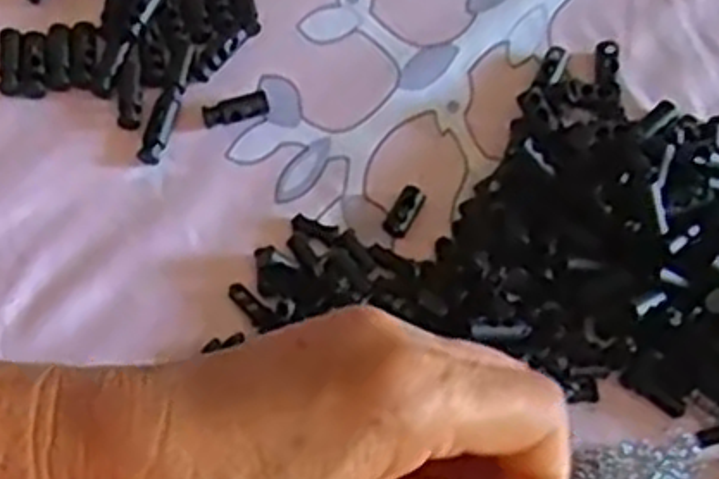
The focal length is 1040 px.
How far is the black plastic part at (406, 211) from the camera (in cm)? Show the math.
Edge pixels: (418, 187), (389, 235)
Physical size ≈ 2.0 cm
Size in the image = √((418 - 389)² + (235 - 187)²) = 56 px
Distance from the camera = focal length × physical size / size in the image = 1040 × 2.0 / 56 = 37.1 cm
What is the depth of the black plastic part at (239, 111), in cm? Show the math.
Edge pixels: (202, 119), (268, 100)
Physical size ≈ 2.5 cm
Size in the image = √((268 - 202)² + (119 - 100)²) = 69 px
Distance from the camera = focal length × physical size / size in the image = 1040 × 2.5 / 69 = 37.7 cm
